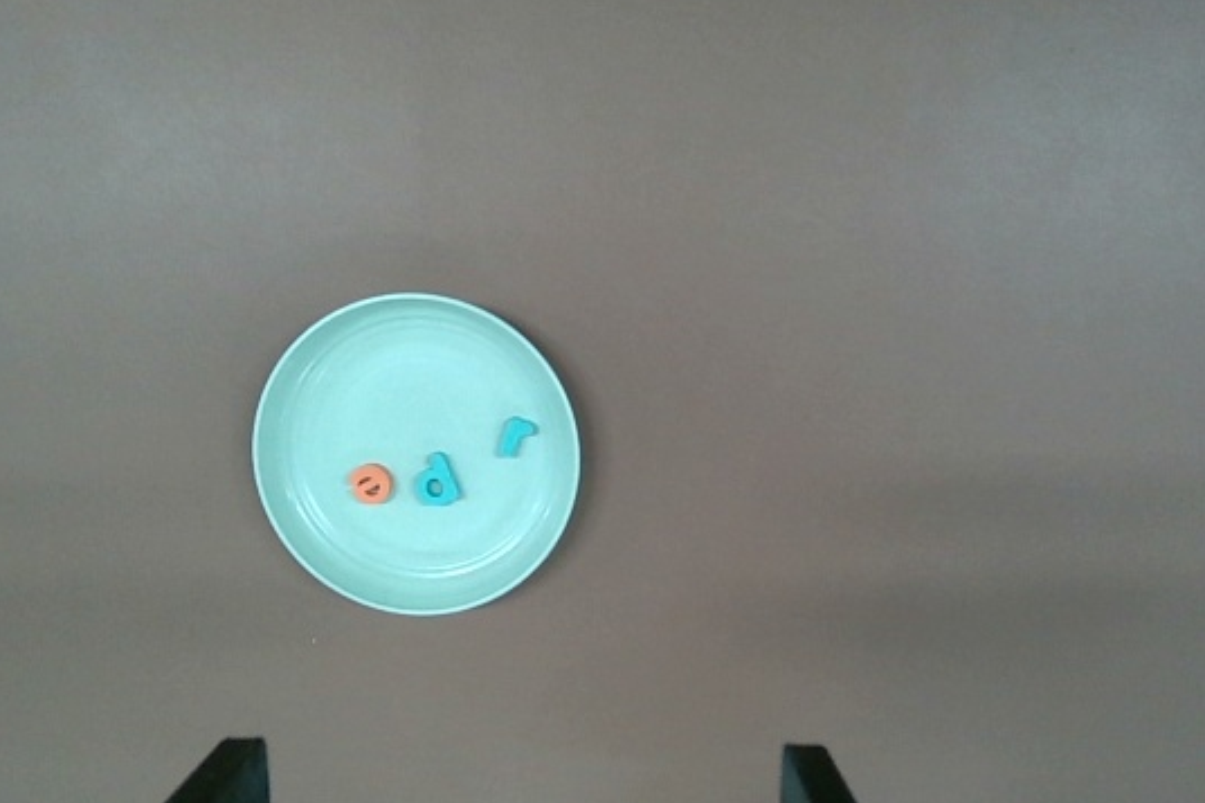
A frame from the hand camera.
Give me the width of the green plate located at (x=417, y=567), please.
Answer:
20.0 cm or so.
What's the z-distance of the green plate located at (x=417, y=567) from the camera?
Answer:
It's about 55.7 cm away.
